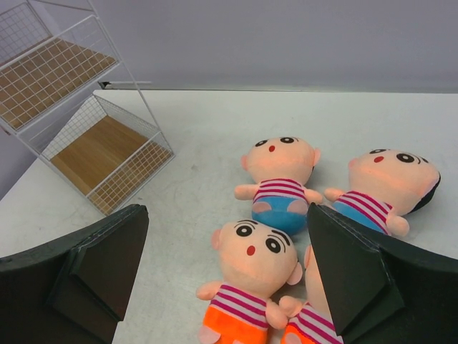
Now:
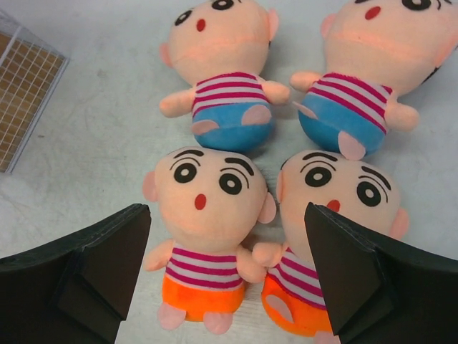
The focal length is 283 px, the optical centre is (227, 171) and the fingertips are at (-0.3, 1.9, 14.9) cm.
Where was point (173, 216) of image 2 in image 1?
[229, 257]
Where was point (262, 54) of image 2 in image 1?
[308, 172]
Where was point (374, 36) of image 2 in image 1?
[379, 171]
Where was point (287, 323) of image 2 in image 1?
out of view
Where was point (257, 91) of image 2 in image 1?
[301, 193]
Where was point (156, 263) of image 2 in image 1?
[206, 292]
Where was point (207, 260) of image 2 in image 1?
[245, 296]
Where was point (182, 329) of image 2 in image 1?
out of view
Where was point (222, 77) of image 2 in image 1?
[279, 180]
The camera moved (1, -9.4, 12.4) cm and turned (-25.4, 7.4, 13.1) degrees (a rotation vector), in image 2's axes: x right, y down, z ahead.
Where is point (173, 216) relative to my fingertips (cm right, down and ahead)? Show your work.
Match in image 1: (229, 257)
Lens distortion: small
With the camera's turn undone = (229, 257) rotated by (25.4, -7.4, -13.1) degrees = (197, 131)
Disparity in y = 131 - 216 = -85 px
Pixels from centre = 131 - 171 = -40 px
Depth = (focal length * move down - pixels from centre * move ahead) / disparity = (283 * (-9.4) - (-40) * 12.4) / (-85) = (-2660.2 - (-496)) / (-85) = -2164.2 / (-85) = 25.5 cm
Right of the camera = (x - centre x) * depth / focal length = (173 - 227) * 25.5 / 283 = -4.9 cm
Down from the camera = (y - centre y) * depth / focal length = (216 - 171) * 25.5 / 283 = 4.1 cm
Offset = (right, down, depth) - fingertips = (-4.9, 4.1, 25.5) - (-0.3, 1.9, 14.9) = (-4.6, 2.2, 10.6) cm
Between the fingers? no
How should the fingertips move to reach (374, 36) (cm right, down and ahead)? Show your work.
Match in image 1: (379, 171)
Lens distortion: small
With the camera's turn undone = (379, 171) rotated by (25.4, -7.4, -13.1) degrees = (332, 7)
Disparity in x = 332 - 374 = -42 px
Pixels from centre = 332 - 227 = 105 px
Depth = (focal length * move right - pixels from centre * move ahead) / disparity = (283 * 1 - 105 * 12.4) / (-42) = (283 - 1302) / (-42) = -1019 / (-42) = 24.3 cm
Right of the camera ~ 12.8 cm
Down from the camera ~ -11.7 cm
Offset = (right, down, depth) - fingertips = (12.8, -11.7, 24.3) - (-0.3, 1.9, 14.9) = (13.1, -13.6, 9.4) cm
Between the fingers? no
